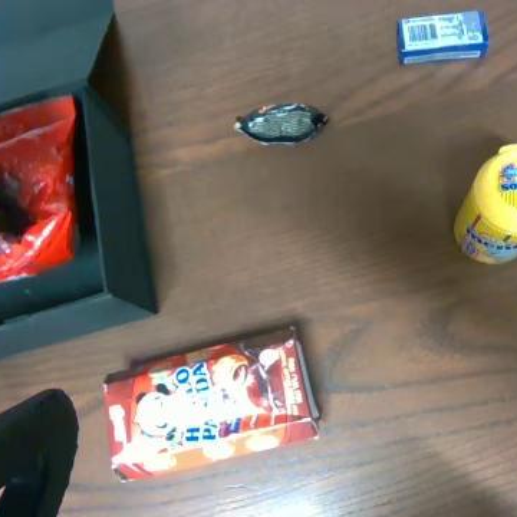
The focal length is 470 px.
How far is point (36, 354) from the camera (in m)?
0.39
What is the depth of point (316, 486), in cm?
33.4
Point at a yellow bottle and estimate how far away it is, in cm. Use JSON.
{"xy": [516, 200], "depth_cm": 28.6}
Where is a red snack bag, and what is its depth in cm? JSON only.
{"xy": [213, 404], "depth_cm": 31.6}
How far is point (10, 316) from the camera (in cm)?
39.8
